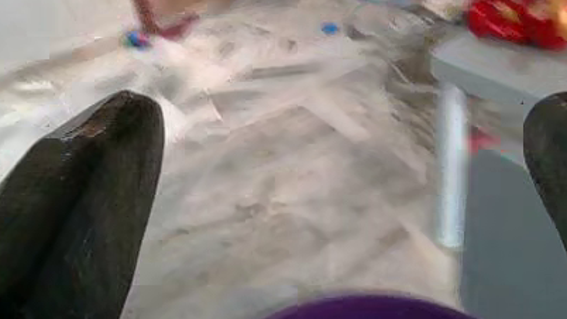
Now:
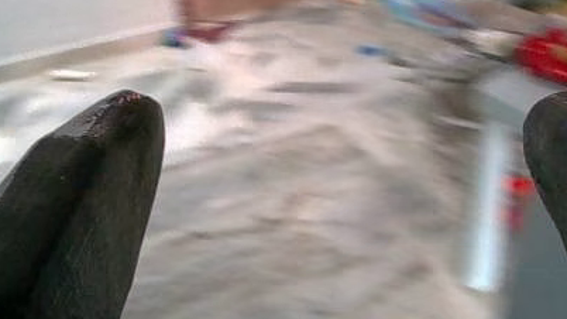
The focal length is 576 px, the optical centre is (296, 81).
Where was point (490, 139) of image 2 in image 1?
[449, 102]
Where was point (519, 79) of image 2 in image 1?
[471, 41]
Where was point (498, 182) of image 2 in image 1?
[459, 143]
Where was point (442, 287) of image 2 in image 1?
[419, 250]
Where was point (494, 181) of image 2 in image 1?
[455, 142]
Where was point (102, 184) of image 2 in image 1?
on the gripper
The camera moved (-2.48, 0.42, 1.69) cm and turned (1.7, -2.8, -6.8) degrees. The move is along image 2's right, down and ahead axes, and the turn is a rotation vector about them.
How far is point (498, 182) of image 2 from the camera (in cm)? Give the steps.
Match in image 1: (459, 143)
Lens distortion: small
Without the rotation = (459, 143) rotated by (-1.7, 2.8, 6.8) degrees = (481, 182)
Disparity in x = 481 − 498 = -17 px
Pixels from centre = 481 − 296 = 185 px
Depth = (focal length × move right − pixels from centre × move ahead) / disparity = (576 × (-2.48) − 185 × 1.69) / (-17) = (-1428.48 − 312.65) / (-17) = -1741.13 / (-17) = 102.4 cm
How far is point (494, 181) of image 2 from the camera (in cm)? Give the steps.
Match in image 1: (455, 142)
Lens distortion: small
Without the rotation = (455, 142) rotated by (-1.7, 2.8, 6.8) degrees = (477, 181)
Disparity in x = 477 − 494 = -17 px
Pixels from centre = 477 − 296 = 181 px
Depth = (focal length × move right − pixels from centre × move ahead) / disparity = (576 × (-2.48) − 181 × 1.69) / (-17) = (-1428.48 − 305.89) / (-17) = -1734.37 / (-17) = 102.0 cm
